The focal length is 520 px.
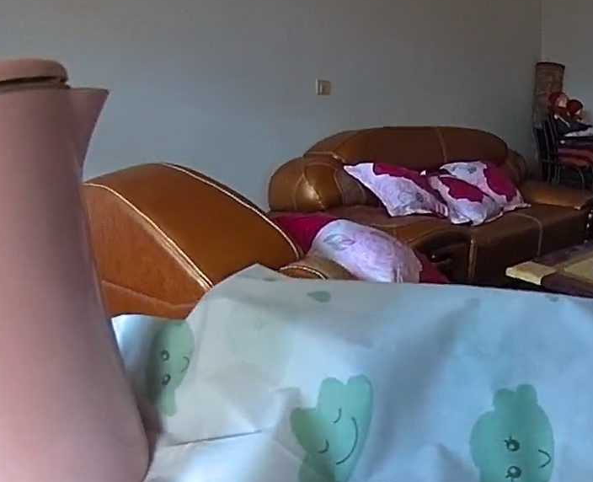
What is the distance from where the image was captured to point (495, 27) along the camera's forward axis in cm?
372.2

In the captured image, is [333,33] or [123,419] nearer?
[123,419]

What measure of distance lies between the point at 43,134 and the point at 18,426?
0.122 metres

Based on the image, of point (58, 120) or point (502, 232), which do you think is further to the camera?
point (502, 232)

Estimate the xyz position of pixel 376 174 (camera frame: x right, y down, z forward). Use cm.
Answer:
(37.1, -32.9, 246.5)

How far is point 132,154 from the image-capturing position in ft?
7.363

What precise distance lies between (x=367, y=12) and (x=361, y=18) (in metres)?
0.066

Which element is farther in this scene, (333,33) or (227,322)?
(333,33)

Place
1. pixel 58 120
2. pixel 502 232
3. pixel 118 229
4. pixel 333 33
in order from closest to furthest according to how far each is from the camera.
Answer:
1. pixel 58 120
2. pixel 118 229
3. pixel 502 232
4. pixel 333 33

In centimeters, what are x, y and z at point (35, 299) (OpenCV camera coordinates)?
(-11.1, 1.8, 19.8)

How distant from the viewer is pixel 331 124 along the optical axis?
2918 millimetres

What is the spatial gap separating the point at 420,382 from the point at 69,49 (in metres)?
2.223

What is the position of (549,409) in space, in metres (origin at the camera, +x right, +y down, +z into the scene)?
(0.129, 0.082, 0.229)

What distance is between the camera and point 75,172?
0.743 feet

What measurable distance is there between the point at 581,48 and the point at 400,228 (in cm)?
322.2

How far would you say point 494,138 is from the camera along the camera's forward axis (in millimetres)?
3513

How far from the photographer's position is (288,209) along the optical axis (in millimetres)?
2568

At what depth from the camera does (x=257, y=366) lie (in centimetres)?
26.9

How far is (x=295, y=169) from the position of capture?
261.8 cm

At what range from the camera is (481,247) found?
222.5 cm

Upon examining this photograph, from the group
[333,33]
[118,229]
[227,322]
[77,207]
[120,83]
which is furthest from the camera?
[333,33]

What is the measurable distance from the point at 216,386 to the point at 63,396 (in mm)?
87

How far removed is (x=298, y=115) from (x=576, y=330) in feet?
8.628
